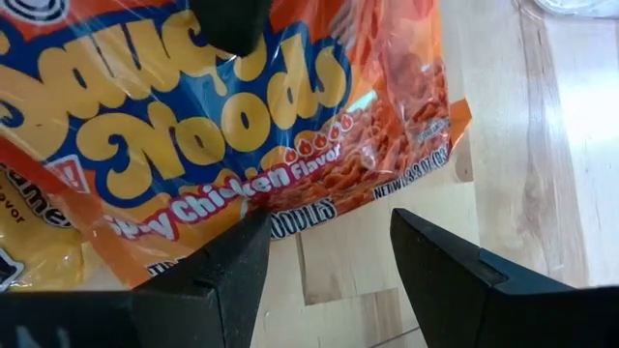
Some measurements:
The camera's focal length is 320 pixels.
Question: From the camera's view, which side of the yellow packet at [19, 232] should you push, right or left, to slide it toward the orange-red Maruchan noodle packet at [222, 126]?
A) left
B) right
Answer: A

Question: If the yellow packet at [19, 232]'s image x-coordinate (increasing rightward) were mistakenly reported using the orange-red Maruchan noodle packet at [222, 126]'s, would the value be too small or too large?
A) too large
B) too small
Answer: A

